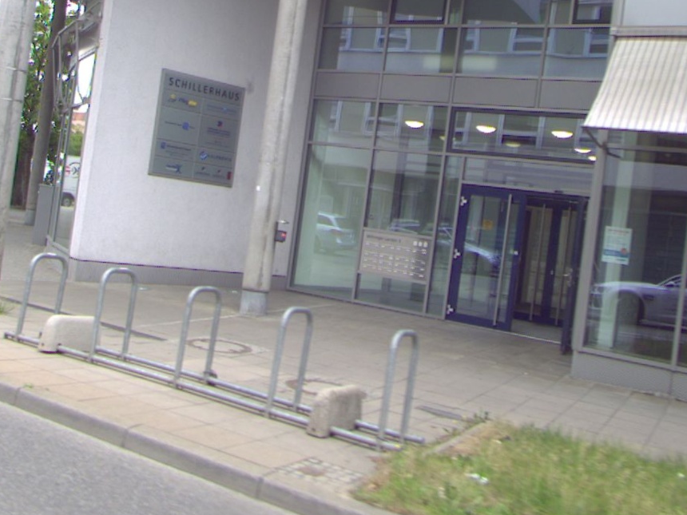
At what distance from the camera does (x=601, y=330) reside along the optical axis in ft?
33.8

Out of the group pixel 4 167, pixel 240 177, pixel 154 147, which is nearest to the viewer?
pixel 4 167

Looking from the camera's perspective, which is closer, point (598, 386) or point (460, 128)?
point (598, 386)

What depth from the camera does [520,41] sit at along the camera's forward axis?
13.0 meters

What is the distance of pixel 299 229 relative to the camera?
14.8 m

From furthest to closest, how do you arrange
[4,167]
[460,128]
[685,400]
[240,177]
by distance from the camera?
[460,128] → [240,177] → [685,400] → [4,167]

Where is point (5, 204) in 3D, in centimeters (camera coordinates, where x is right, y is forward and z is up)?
(-374, 852, 56)

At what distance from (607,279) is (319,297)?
5678mm

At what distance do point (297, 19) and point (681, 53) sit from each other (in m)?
5.00

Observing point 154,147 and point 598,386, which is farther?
point 154,147

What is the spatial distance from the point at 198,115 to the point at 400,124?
4702mm

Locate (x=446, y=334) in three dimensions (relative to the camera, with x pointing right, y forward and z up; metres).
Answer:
(1.51, 11.89, -1.09)

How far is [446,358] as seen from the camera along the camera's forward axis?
1003cm

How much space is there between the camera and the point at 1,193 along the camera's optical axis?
846 cm

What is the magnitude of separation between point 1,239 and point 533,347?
7500 mm

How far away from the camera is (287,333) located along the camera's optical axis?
405 inches

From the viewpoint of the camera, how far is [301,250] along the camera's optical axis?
1522 centimetres

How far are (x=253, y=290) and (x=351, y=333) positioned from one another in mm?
1492

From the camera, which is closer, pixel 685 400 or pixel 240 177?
pixel 685 400

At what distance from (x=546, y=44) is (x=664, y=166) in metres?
2.61

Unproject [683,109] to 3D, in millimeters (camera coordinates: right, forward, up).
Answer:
(3537, 8342, 1493)

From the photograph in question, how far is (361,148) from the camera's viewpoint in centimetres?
1426

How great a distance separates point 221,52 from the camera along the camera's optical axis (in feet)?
43.9
